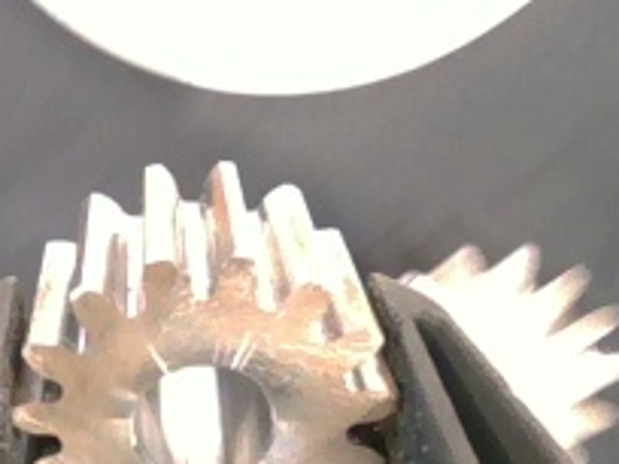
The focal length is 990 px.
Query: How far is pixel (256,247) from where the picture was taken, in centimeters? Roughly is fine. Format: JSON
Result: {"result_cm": 11}
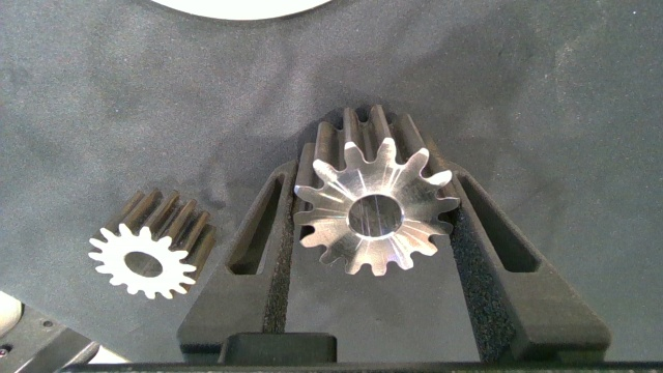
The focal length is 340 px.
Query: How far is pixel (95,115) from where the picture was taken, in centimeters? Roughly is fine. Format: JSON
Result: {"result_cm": 12}
